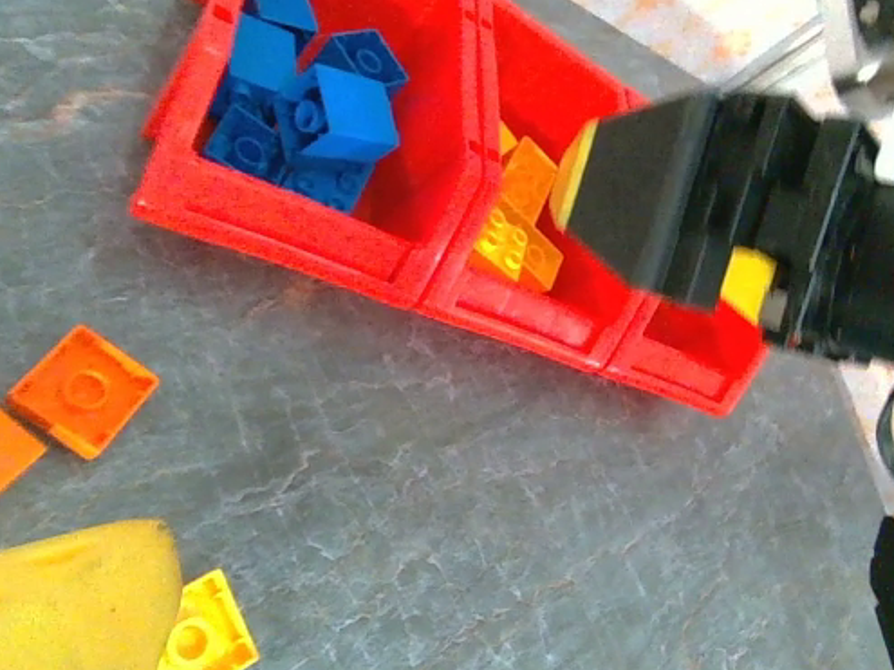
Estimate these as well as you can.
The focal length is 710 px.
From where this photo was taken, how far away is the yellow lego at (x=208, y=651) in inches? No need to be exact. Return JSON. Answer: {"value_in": 9}
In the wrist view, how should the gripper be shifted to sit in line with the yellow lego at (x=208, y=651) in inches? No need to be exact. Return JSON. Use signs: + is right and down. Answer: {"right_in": -4, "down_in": 5}
